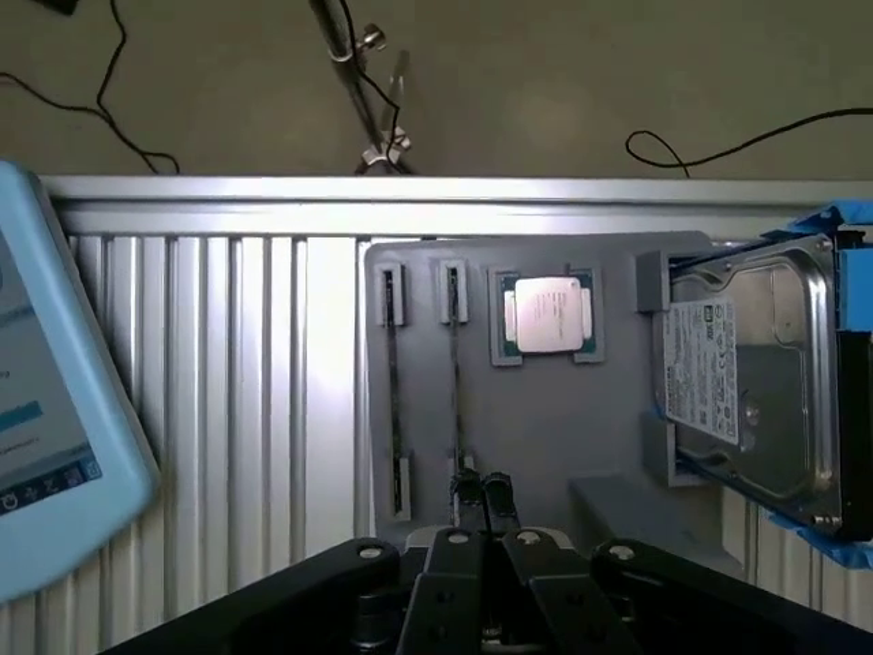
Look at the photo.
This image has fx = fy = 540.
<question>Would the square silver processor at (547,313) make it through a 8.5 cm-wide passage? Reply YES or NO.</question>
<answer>YES</answer>
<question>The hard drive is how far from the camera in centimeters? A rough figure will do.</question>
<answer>20</answer>
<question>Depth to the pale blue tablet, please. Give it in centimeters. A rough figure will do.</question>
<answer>29</answer>
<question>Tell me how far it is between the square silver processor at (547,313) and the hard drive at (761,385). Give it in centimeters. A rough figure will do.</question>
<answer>12</answer>
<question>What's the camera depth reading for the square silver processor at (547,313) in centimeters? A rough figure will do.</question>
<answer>30</answer>
